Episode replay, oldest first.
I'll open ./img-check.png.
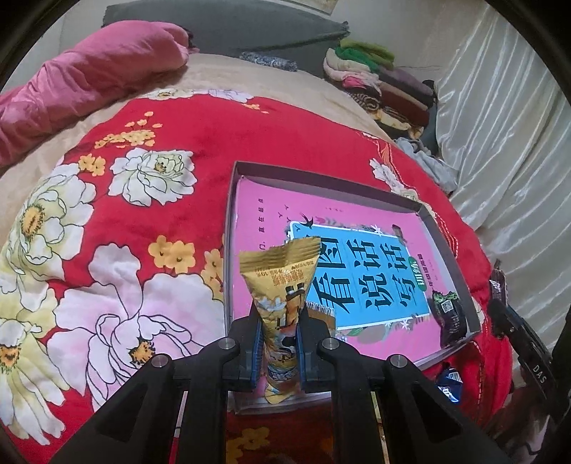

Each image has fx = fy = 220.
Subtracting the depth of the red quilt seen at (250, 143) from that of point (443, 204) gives 11 cm.
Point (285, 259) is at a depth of 9 cm.
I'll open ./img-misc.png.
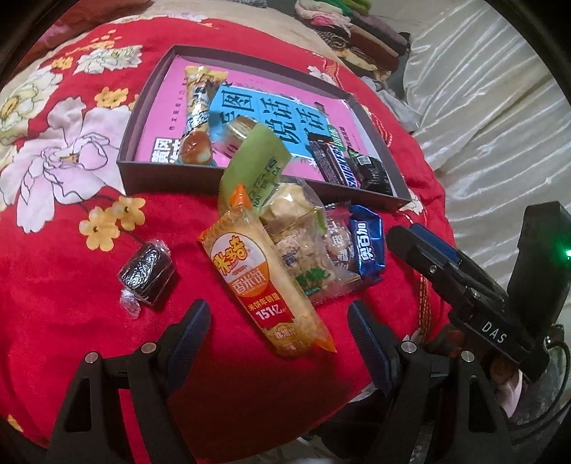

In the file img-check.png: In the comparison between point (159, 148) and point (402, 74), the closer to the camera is point (159, 148).
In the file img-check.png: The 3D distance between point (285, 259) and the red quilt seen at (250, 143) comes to 27 cm.
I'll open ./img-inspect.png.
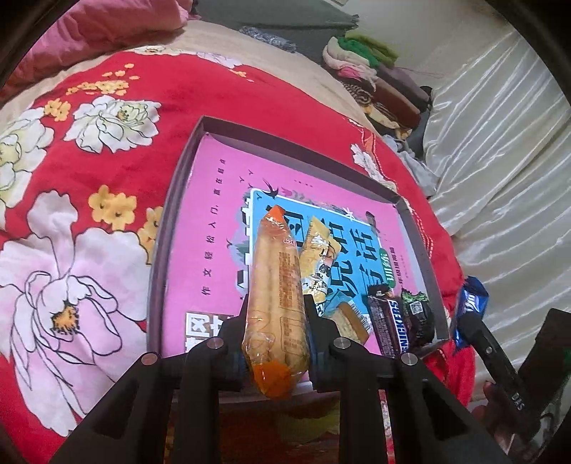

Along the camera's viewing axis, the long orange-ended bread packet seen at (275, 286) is 9 cm out.
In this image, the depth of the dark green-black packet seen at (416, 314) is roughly 19 cm.
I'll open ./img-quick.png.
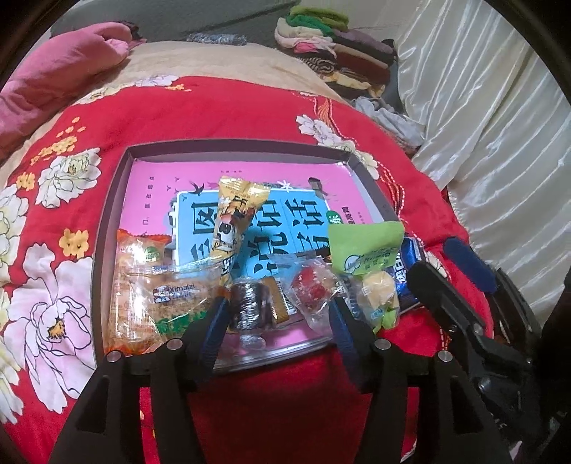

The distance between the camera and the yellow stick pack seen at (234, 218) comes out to 15 cm.
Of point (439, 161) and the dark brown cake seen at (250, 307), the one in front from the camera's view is the dark brown cake seen at (250, 307).
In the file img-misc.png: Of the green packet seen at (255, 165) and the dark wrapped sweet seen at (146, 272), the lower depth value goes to the dark wrapped sweet.
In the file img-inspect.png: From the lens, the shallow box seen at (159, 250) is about 11 cm away.
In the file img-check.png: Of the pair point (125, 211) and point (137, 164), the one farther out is point (137, 164).
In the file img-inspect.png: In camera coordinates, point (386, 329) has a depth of 17 cm.
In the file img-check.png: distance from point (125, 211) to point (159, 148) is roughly 12 cm
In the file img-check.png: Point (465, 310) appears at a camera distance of 21 cm.
